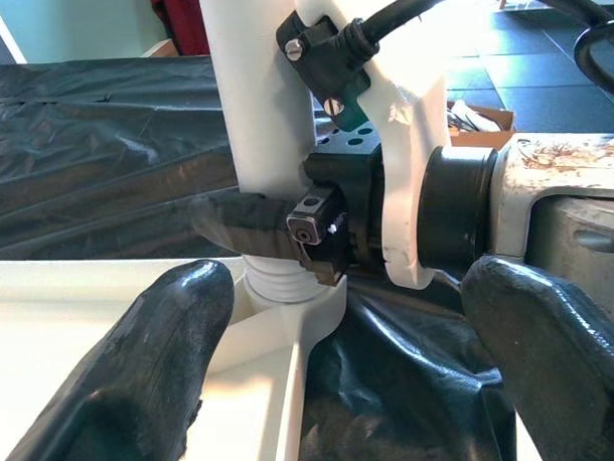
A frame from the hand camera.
Figure out whether the spot at <221, 218> or the spot at <392, 377> is nearer the camera.
Pretty sure it's the spot at <221, 218>.
Figure out whether the spot at <534, 163> or the spot at <214, 199> is nearer the camera.
Pretty sure it's the spot at <534, 163>.
Figure out whether the spot at <308, 259> or the spot at <421, 420> is nearer the camera.
Pretty sure it's the spot at <308, 259>.
